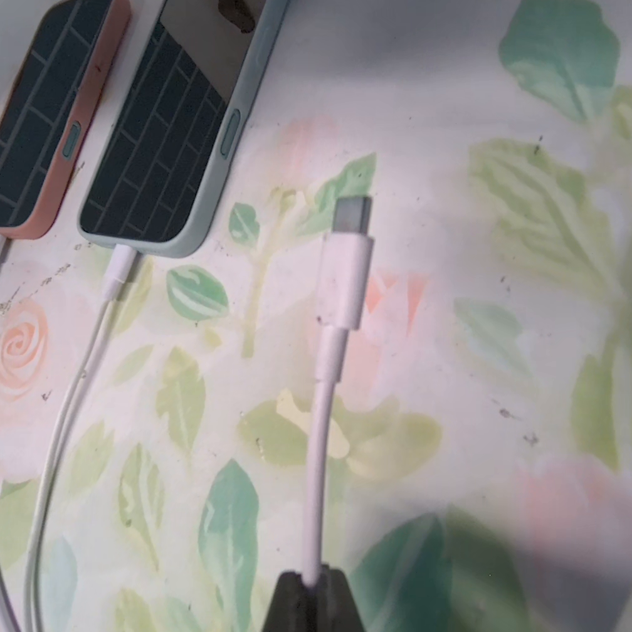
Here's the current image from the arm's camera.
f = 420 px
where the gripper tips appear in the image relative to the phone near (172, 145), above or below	below
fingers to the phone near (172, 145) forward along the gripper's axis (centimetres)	14.0
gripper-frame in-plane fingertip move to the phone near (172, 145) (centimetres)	left by 5.8, up by 7.8
